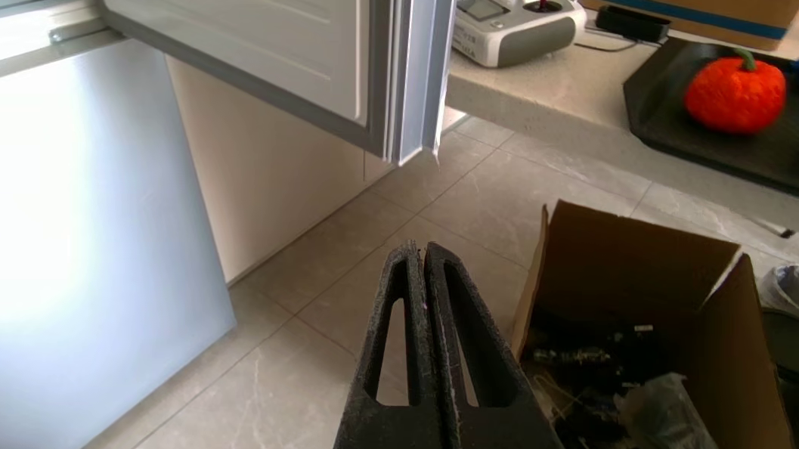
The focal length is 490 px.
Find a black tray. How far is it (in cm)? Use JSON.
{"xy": [776, 159], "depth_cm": 45.9}
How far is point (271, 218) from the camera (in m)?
1.34
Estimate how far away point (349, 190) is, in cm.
158.8
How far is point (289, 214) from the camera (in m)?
1.40
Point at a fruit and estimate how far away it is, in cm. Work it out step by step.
Pixel: (736, 89)
Endpoints: (699, 73), (776, 117)
Span in the image = sqrt((776 - 699)^2 + (117 - 73)^2) = 89 px
Physical span ≈ 8.1 cm
Distance from the camera = focal length * physical span / span in the image = 490 * 8.1 / 89 = 44.6 cm
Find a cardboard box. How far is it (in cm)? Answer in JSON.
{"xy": [625, 269], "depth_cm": 116.0}
